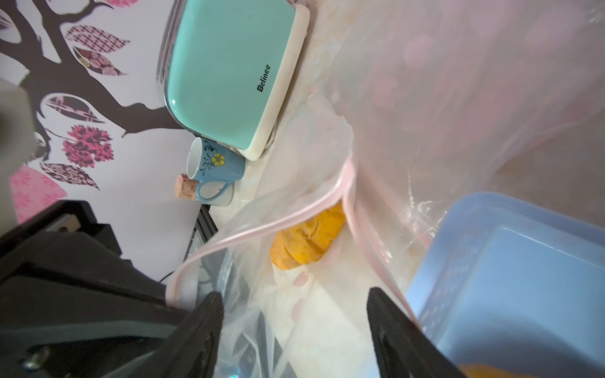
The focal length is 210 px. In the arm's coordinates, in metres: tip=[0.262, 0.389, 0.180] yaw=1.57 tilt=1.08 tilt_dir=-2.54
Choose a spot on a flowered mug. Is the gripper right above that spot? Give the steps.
Flowered mug: at (215, 164)
Going straight down, the gripper lands at: (421, 284)
Gap right in the image ≈ -0.312 m
Gap up in the image ≈ 0.188 m
Image right, in the arm's axes = (cos(yaw), sin(yaw)) = (cos(1.57), sin(1.57)) = (0.001, 1.000)
Image up, in the arm's axes = (-sin(yaw), cos(yaw)) = (-1.000, 0.001)
Move = gap right × image right + gap up × image up = -0.312 × (0.001, 1.000) + 0.188 × (-1.000, 0.001) = (-0.188, -0.312) m
New position = tip + move = (0.262, 0.389) + (-0.188, -0.312) = (0.074, 0.077) m
Distance to move = √((-0.188)² + (-0.312)²) = 0.364 m
Lined up (within 0.02 m)? 0.364 ≥ 0.02, so no
